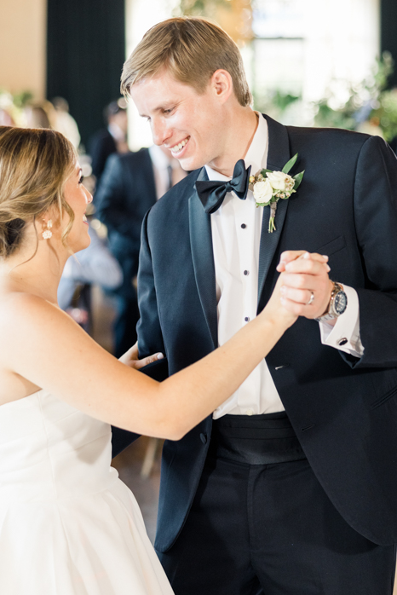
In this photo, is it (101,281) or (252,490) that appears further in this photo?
(101,281)

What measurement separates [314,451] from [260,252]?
392 millimetres

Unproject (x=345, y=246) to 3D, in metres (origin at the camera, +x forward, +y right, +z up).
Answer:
(1.61, 0.28, 0.10)

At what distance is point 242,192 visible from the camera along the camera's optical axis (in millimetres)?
1655

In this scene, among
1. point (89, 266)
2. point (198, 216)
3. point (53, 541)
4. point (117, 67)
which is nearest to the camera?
point (53, 541)

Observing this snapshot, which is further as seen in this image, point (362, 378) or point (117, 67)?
point (117, 67)

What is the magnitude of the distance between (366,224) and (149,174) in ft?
13.0

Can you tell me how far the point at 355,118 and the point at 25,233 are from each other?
285 inches

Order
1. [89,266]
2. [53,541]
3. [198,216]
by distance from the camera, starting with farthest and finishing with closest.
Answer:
[89,266] → [198,216] → [53,541]

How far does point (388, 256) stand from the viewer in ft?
5.13

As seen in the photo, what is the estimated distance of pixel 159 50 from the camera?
1672mm

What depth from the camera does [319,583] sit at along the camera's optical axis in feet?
5.33

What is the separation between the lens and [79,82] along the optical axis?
43.7 feet

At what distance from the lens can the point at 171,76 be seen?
1.68 meters

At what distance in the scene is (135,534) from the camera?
157cm

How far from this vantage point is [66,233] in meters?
1.56

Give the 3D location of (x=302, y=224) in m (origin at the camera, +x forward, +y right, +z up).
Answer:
(1.63, 0.20, 0.14)

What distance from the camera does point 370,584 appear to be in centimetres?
162

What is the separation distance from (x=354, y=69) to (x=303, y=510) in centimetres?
1281

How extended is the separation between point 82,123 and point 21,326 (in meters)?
12.4

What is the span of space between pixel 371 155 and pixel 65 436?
2.52ft

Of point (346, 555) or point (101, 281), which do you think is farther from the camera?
point (101, 281)

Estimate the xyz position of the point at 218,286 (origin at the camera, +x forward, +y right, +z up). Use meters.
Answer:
(1.71, 0.04, 0.02)
